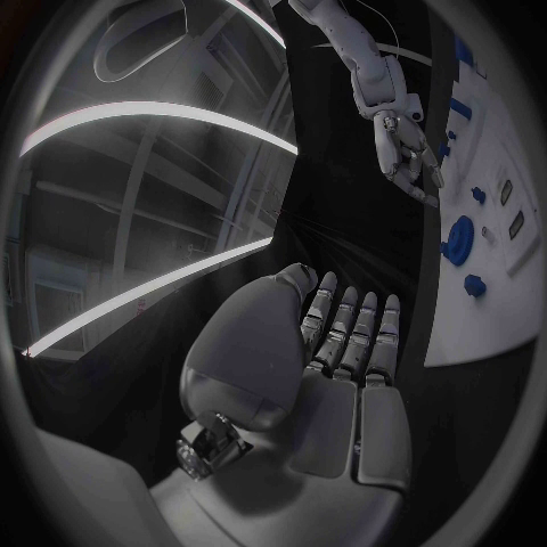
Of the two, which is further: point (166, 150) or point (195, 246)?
point (195, 246)

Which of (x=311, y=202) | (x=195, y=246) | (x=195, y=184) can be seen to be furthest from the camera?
(x=195, y=246)

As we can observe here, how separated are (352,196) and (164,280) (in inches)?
65.06

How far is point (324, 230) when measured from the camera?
3.975ft

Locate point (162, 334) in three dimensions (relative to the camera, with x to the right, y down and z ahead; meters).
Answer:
(-0.509, 0.214, 0.573)

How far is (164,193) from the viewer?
1.540 m

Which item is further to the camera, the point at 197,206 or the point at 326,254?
the point at 197,206

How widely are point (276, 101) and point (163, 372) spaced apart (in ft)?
11.056

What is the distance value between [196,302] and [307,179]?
3.917ft

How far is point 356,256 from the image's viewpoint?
97.8cm

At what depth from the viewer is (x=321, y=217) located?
4.049ft

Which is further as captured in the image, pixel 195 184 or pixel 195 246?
pixel 195 246

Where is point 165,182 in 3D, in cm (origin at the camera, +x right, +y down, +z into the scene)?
(-132.4, -88.5, 148.0)

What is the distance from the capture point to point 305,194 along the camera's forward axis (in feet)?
4.319

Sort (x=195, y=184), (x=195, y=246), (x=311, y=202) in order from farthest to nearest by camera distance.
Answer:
(x=195, y=246) → (x=195, y=184) → (x=311, y=202)

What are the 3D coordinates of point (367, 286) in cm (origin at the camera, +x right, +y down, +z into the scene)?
(53.3, 5.5, 82.2)

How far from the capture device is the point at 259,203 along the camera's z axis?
2929mm

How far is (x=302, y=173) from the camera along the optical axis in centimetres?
132.1

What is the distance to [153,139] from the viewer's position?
109.2cm

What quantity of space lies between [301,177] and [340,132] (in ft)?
1.605

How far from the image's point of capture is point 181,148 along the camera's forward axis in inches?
60.31

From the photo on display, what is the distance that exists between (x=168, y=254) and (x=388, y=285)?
8.498ft

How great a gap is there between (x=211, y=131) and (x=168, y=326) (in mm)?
2178
